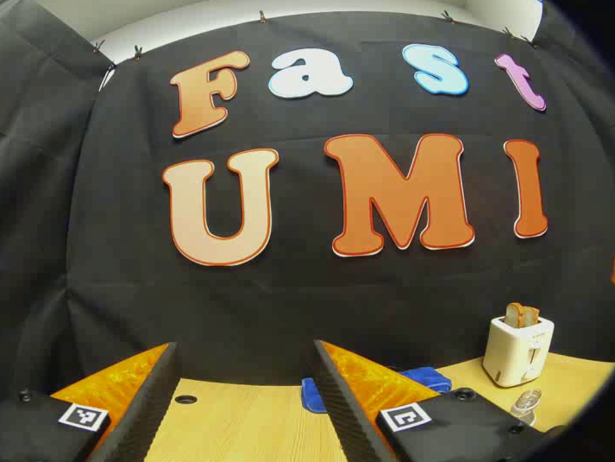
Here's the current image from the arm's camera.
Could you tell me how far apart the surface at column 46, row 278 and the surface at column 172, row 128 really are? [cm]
My estimate is 61.7 centimetres.
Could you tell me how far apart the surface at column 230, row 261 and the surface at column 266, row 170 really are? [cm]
My estimate is 27.1 centimetres.
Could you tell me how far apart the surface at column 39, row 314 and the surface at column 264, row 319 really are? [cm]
My estimate is 60.4 centimetres.
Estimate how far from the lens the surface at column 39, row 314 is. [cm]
The camera is 41.7 centimetres from the surface at column 39, row 314.
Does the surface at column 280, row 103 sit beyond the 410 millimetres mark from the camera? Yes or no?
yes
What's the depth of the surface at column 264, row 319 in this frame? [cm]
I'd say 65.1 centimetres.
